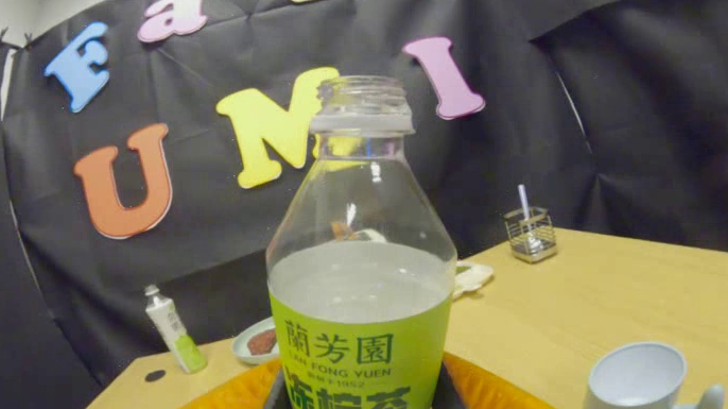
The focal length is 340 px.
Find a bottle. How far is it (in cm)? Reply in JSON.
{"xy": [360, 258], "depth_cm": 9.1}
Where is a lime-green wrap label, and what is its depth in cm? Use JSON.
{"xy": [360, 367], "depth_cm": 9.0}
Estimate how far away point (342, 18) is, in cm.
78.2
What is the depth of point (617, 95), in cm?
70.3
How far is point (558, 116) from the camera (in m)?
0.875
